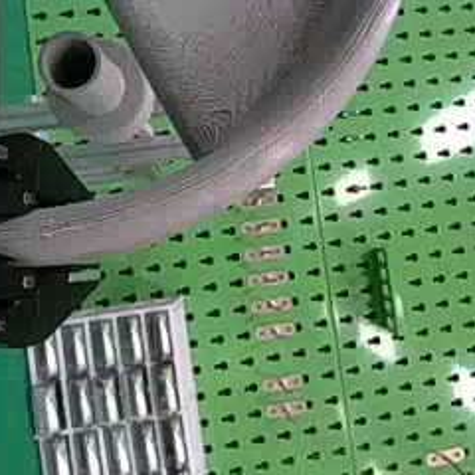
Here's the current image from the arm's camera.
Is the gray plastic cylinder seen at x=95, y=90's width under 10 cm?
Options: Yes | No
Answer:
Yes
